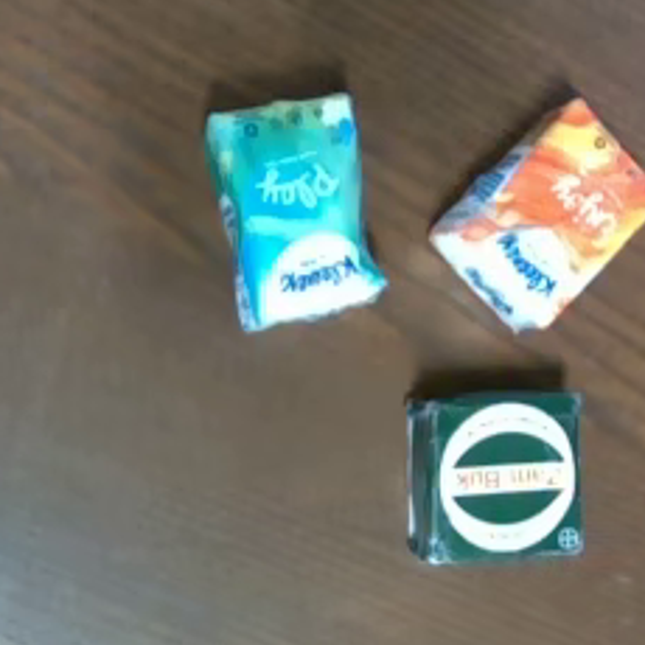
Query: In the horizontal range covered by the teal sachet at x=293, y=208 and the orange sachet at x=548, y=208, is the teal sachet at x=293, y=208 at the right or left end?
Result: left
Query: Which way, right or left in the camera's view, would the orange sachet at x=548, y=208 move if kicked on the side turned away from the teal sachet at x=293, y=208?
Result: left
